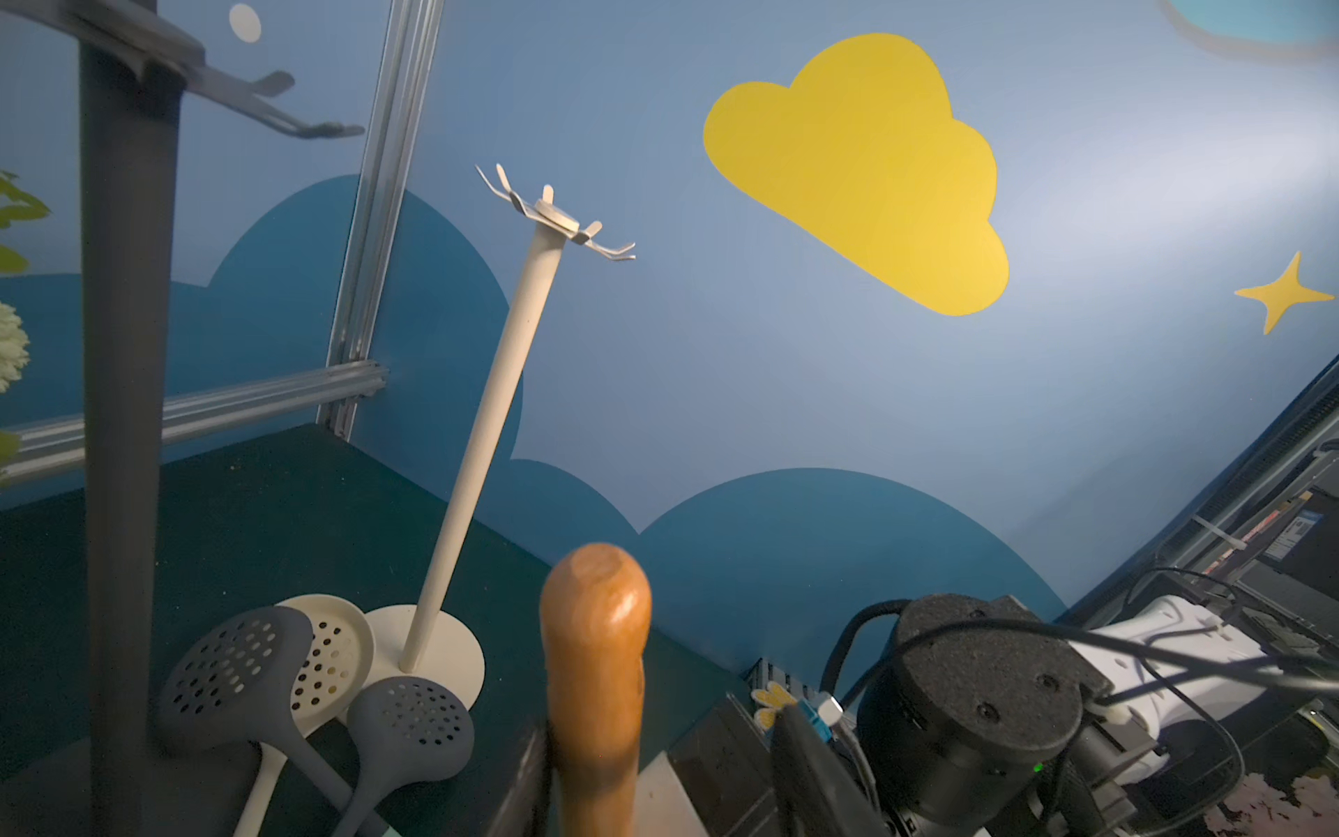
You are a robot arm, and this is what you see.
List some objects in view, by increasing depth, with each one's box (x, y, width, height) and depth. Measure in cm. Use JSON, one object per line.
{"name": "dark gray utensil stand", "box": [0, 0, 362, 837], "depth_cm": 11.4}
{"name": "gray slotted spoon", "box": [156, 607, 239, 230], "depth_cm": 31.9}
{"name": "gray slotted spoon", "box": [332, 677, 142, 160], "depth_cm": 35.5}
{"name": "cream slotted spoon", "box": [233, 594, 142, 243], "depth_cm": 39.4}
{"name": "white utensil stand", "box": [367, 165, 268, 542], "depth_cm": 41.5}

